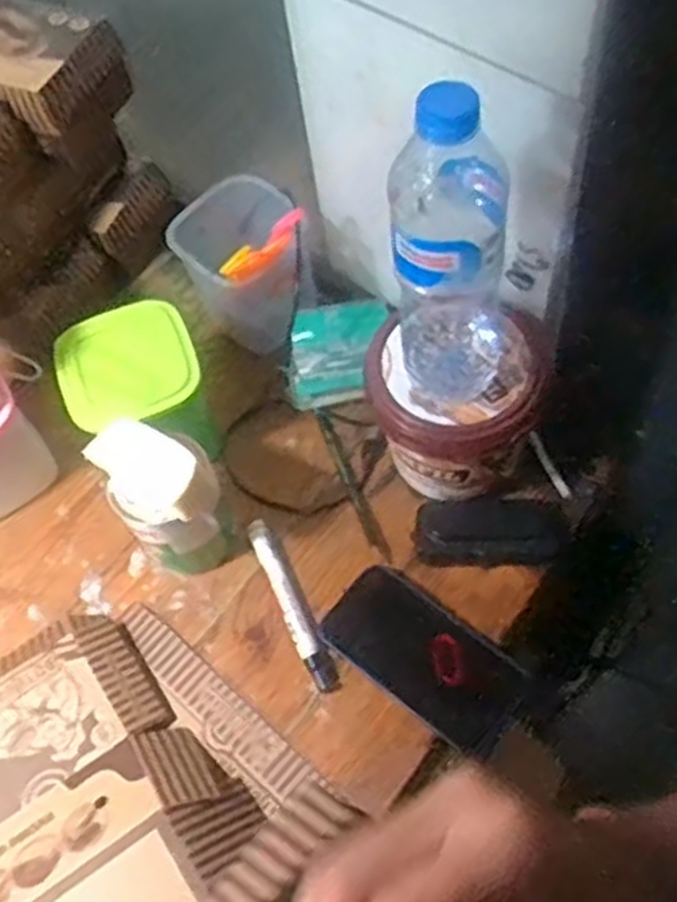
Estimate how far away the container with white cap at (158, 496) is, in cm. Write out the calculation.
Edge pixels: (119, 419), (213, 569)
Physical size across the view: about 13.1 cm
Size in the image = sqrt((213 - 119)^2 + (569 - 419)^2) = 177 px
Focal length: about 890 px
Distance = focal length * physical size / size in the image = 890 * 13.1 / 177 = 65.9 cm
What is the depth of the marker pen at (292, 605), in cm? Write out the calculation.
Edge pixels: (256, 520), (330, 691)
Physical size across the view: about 14.3 cm
Size in the image = sqrt((330 - 256)^2 + (691 - 520)^2) = 186 px
Distance = focal length * physical size / size in the image = 890 * 14.3 / 186 = 68.4 cm
